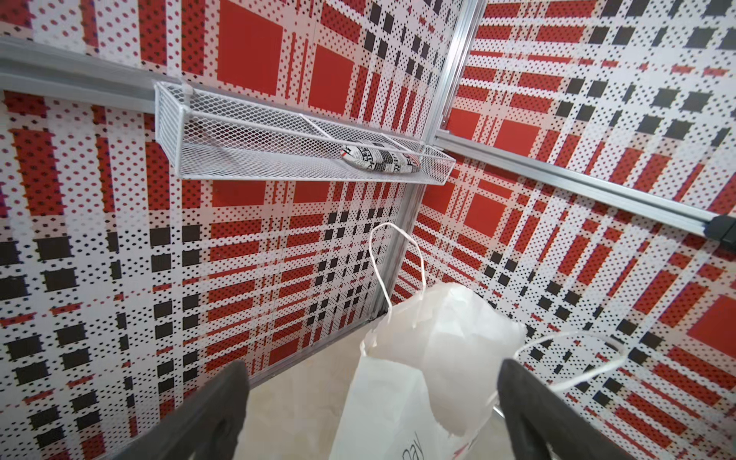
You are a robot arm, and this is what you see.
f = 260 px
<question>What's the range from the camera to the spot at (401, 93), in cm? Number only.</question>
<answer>48.7</answer>
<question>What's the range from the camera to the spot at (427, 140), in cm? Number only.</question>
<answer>57.4</answer>
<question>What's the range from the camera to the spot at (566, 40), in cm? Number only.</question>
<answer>42.6</answer>
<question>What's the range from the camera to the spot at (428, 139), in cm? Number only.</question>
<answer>57.5</answer>
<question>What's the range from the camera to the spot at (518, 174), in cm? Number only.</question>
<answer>49.4</answer>
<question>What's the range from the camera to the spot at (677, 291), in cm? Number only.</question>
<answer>38.0</answer>
